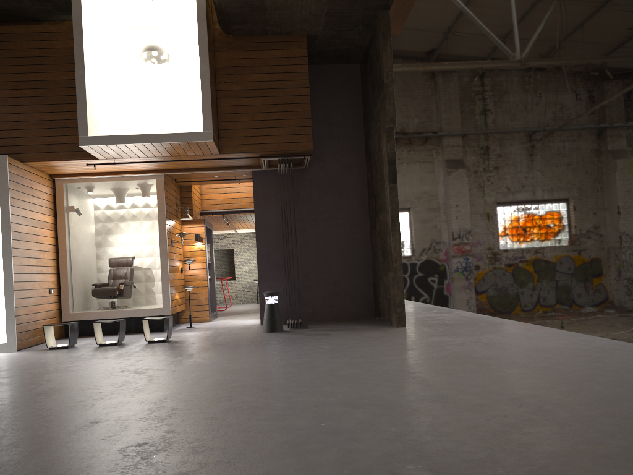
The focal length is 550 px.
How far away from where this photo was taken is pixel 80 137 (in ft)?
27.0

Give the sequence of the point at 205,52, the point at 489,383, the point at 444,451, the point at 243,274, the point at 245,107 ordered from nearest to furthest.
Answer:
1. the point at 444,451
2. the point at 489,383
3. the point at 205,52
4. the point at 245,107
5. the point at 243,274

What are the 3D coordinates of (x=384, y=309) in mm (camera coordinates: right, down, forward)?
(1222, 799, 9798)

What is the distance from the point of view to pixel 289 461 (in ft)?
9.19

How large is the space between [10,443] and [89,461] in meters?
0.82

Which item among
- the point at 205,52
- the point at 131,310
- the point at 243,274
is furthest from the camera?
the point at 243,274

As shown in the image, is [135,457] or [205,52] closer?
[135,457]

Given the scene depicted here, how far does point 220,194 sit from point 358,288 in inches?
190

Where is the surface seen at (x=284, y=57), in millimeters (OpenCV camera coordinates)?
(-548, -3570, 9417)

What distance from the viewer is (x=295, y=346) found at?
7294mm

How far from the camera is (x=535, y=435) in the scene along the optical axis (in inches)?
117

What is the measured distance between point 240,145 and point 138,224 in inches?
156

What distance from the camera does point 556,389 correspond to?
4018 millimetres

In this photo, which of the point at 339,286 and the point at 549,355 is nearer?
the point at 549,355

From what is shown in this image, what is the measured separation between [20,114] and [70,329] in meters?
3.70

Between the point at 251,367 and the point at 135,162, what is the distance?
16.6 ft

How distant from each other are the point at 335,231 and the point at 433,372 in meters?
6.14

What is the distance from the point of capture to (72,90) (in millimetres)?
9149

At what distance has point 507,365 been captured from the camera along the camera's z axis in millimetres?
5071

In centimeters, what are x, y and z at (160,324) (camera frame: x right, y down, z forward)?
(-302, 115, 1060)

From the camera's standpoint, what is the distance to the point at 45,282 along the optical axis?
9.73 metres

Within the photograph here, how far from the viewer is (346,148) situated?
10868 mm

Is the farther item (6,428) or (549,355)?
(549,355)
